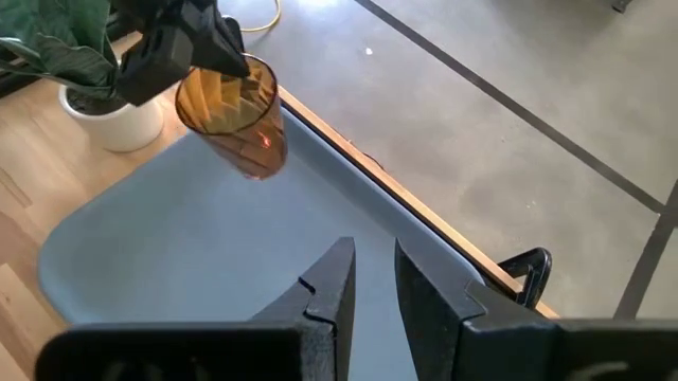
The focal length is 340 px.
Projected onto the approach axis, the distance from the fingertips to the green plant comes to 10 in.
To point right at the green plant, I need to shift 11 in left and 2 in up.
